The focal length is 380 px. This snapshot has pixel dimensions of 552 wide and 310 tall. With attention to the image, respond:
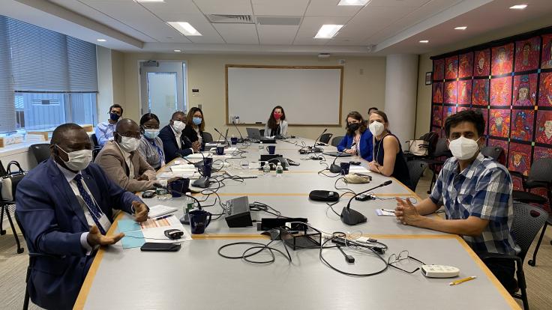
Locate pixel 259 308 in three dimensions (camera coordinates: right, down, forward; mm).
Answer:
(-55, 498, 1230)

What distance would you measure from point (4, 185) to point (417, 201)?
3329mm

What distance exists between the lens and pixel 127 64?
8.37m

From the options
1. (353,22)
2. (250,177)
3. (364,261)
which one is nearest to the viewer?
(364,261)

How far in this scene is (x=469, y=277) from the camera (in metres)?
1.45

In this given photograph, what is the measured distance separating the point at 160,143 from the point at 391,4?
3077 mm

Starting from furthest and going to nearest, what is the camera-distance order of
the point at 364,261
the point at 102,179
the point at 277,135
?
1. the point at 277,135
2. the point at 102,179
3. the point at 364,261

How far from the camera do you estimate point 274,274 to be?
4.81 feet

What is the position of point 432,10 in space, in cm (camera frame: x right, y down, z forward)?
(191, -178, 466)

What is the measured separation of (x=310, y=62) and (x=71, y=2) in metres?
5.20

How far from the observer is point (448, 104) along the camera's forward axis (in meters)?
6.87

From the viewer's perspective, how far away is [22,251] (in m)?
3.43

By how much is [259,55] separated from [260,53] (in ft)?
0.67

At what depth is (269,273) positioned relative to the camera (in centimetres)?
147

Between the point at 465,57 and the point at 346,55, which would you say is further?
the point at 346,55

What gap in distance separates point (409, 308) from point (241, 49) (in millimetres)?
7177

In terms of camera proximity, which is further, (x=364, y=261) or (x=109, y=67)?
(x=109, y=67)

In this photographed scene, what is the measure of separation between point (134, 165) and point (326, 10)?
2.99 meters

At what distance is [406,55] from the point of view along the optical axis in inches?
313

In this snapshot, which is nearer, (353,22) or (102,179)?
(102,179)

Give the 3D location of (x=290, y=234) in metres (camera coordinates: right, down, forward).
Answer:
(0.07, 0.37, 1.74)

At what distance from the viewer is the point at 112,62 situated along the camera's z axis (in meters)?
7.72

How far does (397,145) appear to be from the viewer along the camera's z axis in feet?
11.3
